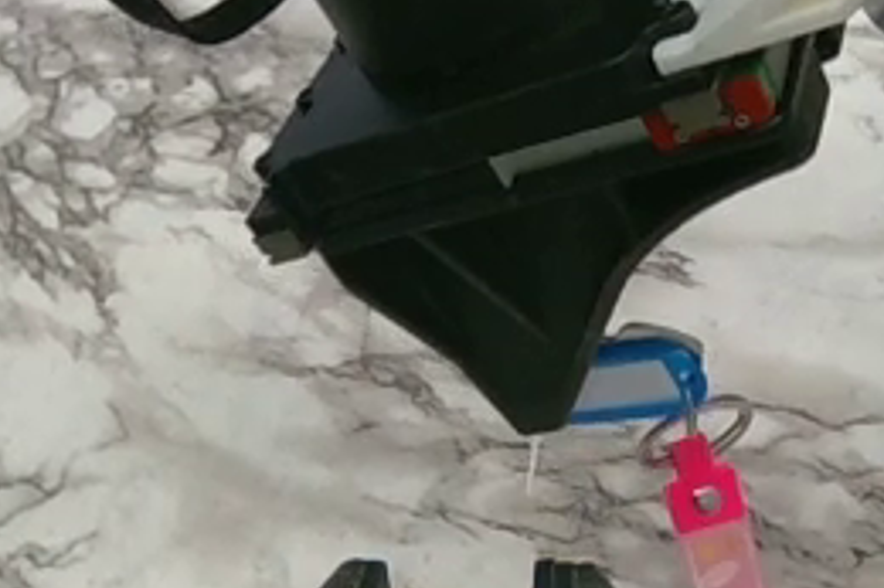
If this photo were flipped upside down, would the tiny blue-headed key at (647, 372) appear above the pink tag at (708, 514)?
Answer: no
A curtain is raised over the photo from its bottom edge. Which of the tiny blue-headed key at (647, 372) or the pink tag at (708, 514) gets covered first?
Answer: the pink tag
